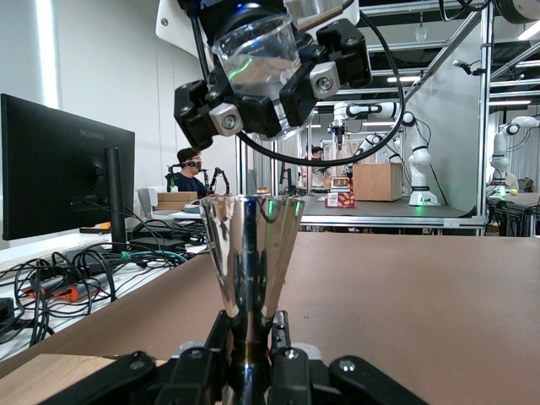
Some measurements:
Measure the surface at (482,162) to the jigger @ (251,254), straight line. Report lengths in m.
2.165 m
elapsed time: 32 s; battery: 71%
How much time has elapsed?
32 s
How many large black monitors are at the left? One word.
One
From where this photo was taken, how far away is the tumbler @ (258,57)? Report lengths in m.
0.231 m
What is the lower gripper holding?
A shiny metal jigger
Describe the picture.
In a robotics lab, a black gripper holds a shiny metal jigger while another gripper above holds a clear cup, with a monitor, cables, people and white robot arms around.
